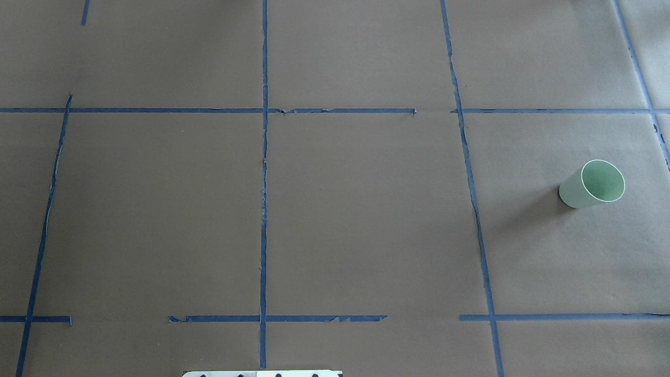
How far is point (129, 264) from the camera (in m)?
0.791
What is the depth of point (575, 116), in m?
0.898
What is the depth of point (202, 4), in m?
0.990
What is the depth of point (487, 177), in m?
0.854
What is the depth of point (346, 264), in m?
0.792
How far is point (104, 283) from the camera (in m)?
0.773
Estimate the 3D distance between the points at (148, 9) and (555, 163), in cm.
90.9
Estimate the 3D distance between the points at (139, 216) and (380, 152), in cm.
47.9
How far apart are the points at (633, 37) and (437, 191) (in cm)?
59.9
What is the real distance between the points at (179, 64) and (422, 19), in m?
0.547
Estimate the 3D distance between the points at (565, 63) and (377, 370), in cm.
74.7
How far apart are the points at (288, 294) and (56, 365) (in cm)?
40.2
